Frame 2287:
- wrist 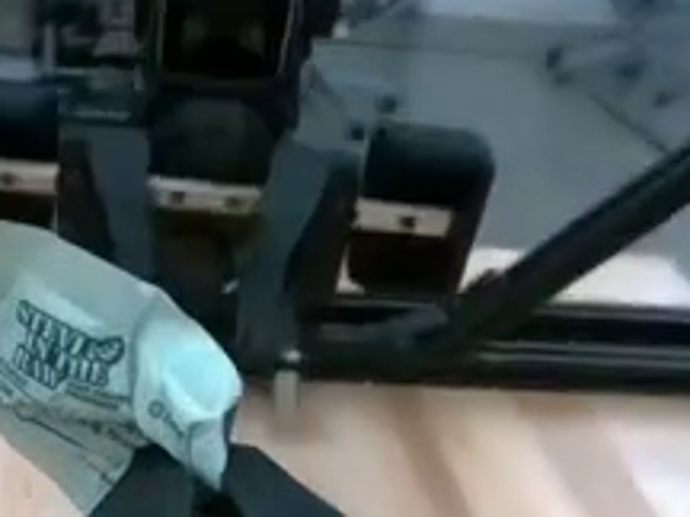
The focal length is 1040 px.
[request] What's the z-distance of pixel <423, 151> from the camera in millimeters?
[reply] about 368 millimeters
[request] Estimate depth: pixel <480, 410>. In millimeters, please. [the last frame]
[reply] about 578 millimeters
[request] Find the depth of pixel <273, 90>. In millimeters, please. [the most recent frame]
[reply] about 348 millimeters
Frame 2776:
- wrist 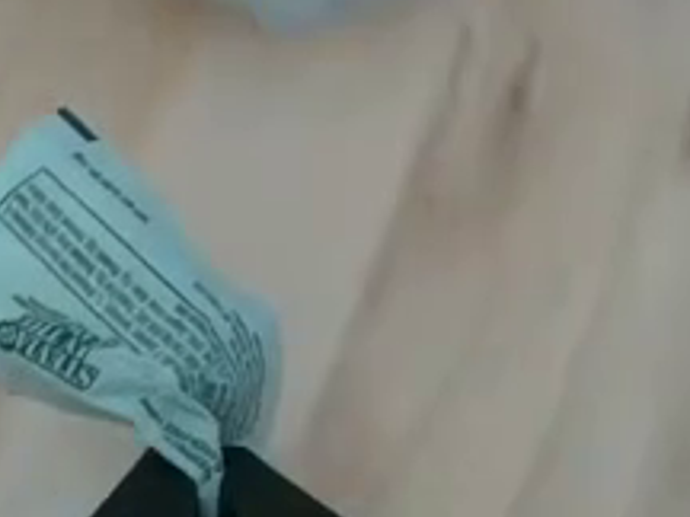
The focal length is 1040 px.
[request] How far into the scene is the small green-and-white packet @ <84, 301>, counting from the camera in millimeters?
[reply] about 108 millimeters
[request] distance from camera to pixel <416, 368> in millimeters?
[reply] about 154 millimeters
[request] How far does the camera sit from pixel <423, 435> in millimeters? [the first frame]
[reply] about 545 millimeters
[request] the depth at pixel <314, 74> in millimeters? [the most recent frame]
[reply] about 176 millimeters
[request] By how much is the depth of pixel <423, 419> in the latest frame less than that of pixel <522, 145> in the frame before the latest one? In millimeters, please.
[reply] 3326 millimeters
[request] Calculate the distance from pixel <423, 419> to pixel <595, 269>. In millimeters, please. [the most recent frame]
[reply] about 33 millimeters
